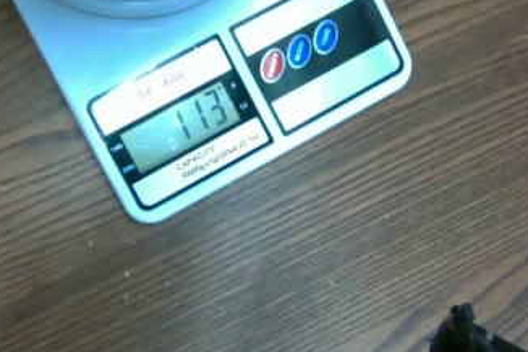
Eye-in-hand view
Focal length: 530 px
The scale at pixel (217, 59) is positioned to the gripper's right.
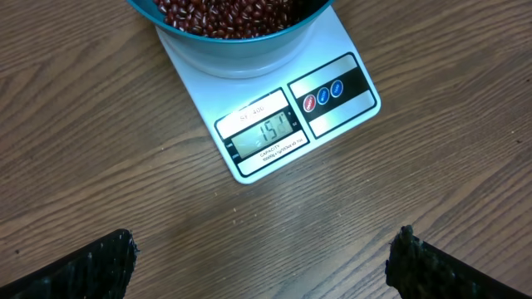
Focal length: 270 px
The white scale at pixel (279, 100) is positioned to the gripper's right.
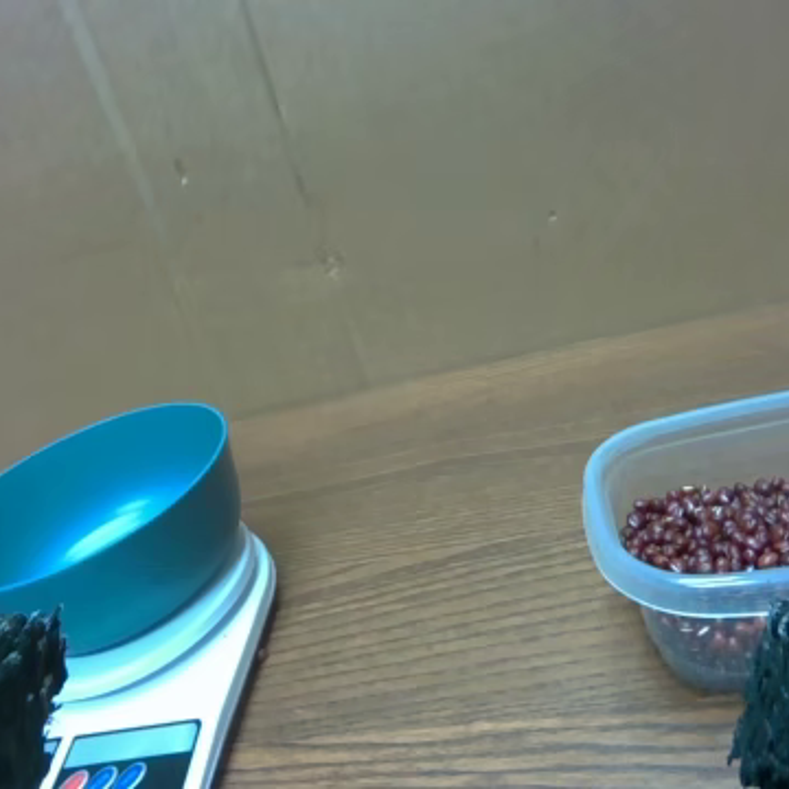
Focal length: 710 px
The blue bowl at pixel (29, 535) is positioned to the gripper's left.
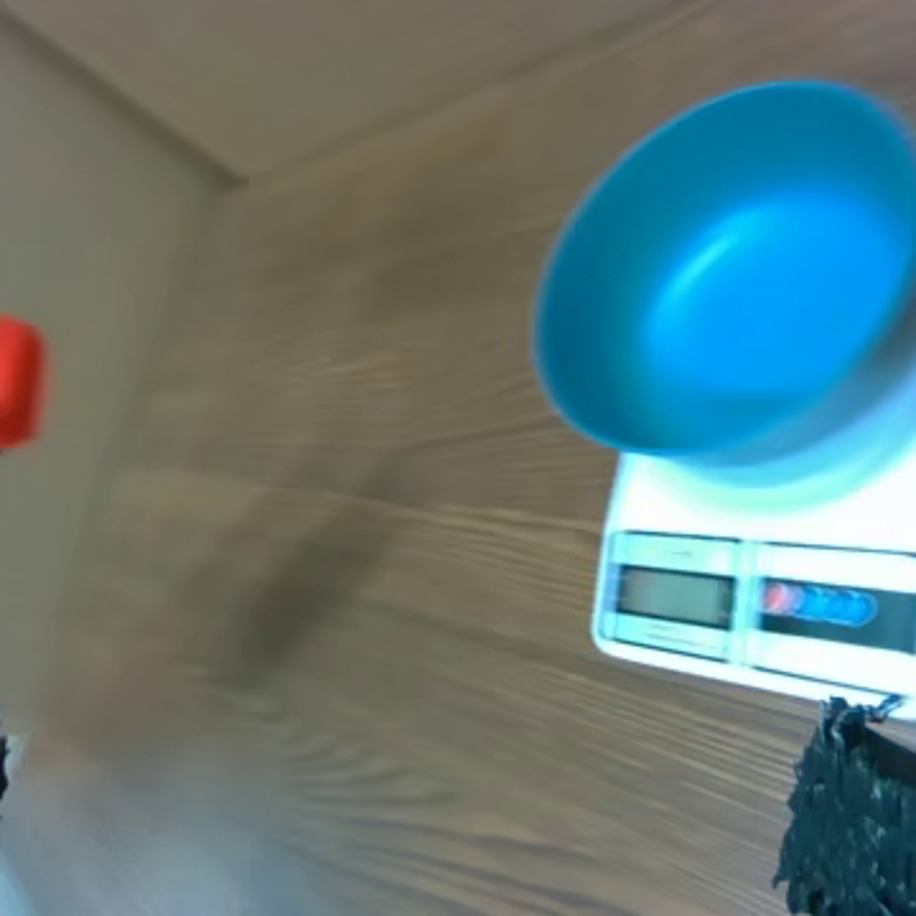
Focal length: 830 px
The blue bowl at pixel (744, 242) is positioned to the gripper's right.
